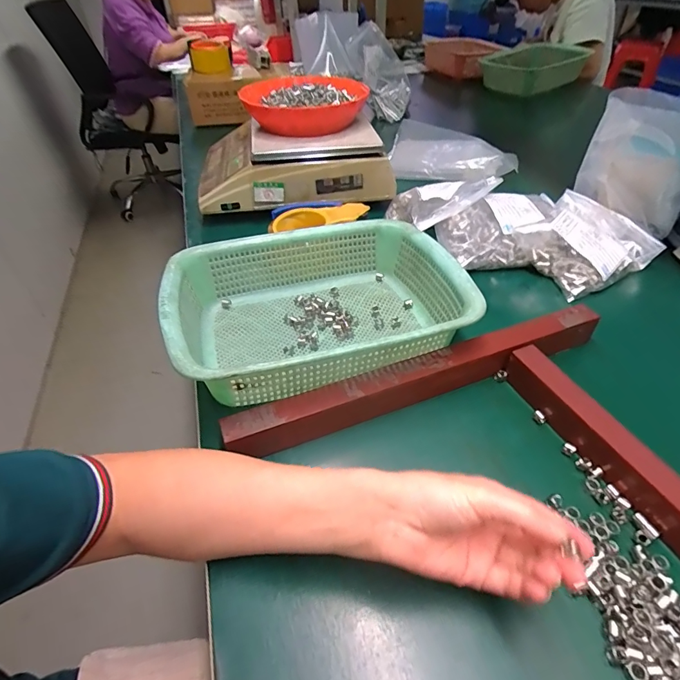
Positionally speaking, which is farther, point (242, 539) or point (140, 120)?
point (140, 120)

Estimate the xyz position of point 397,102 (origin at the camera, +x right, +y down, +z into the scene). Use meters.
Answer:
(0.149, -0.617, 1.072)

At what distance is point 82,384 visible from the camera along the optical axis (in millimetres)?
1645

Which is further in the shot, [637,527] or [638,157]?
[638,157]

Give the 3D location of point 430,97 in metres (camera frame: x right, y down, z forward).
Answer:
(0.335, -0.898, 1.530)

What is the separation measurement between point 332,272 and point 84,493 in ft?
1.20

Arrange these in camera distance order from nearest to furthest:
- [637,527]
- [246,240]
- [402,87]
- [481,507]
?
1. [481,507]
2. [637,527]
3. [246,240]
4. [402,87]

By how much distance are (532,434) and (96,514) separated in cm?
35.6

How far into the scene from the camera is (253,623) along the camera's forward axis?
0.27 metres

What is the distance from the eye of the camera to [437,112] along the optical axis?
5.114ft

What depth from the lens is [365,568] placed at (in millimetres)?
292

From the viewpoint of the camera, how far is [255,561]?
0.29m

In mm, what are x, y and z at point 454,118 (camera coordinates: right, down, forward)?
(426, -827, 1540)

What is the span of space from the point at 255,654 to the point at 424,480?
0.15m

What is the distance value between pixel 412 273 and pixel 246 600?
0.38 meters

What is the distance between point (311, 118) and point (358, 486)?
58.1 centimetres

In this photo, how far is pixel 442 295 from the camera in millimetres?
451

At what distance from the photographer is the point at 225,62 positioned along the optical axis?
3.334 feet

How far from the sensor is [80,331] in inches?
66.17

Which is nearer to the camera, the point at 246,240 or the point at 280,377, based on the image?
the point at 280,377

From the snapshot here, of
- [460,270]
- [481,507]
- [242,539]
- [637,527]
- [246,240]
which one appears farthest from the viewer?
[246,240]

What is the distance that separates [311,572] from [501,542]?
0.13 metres

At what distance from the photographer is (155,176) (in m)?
2.48
